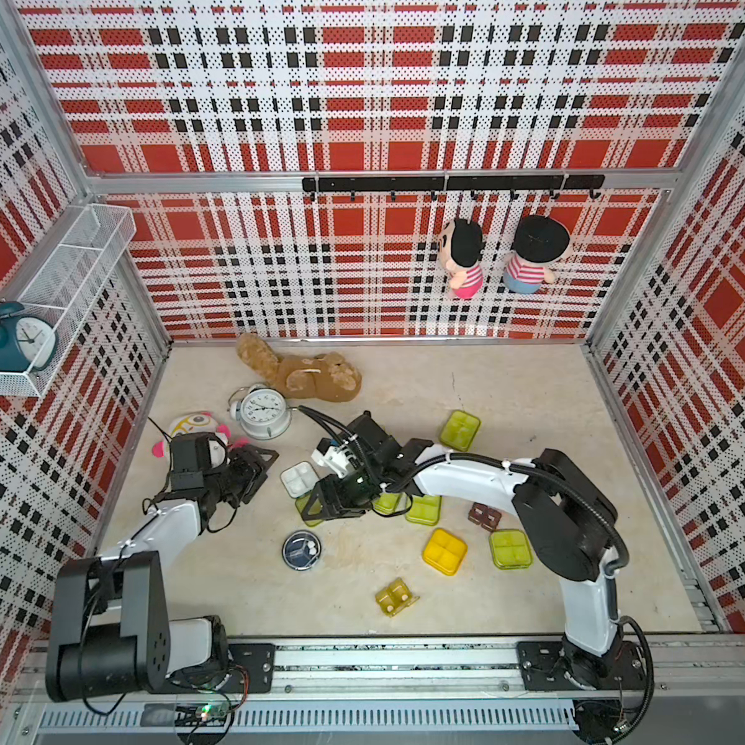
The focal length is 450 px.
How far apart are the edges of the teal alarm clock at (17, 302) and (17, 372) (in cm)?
10.2
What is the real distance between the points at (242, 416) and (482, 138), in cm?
75.6
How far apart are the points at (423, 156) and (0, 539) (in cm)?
99.5
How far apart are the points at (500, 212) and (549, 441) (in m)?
0.528
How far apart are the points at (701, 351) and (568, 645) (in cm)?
61.9
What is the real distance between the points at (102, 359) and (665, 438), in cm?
125.3
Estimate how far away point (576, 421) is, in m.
1.075
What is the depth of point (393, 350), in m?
1.253
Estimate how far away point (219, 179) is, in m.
0.917
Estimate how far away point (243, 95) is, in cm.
80.9
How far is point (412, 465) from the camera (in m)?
0.661
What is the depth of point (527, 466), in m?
0.547
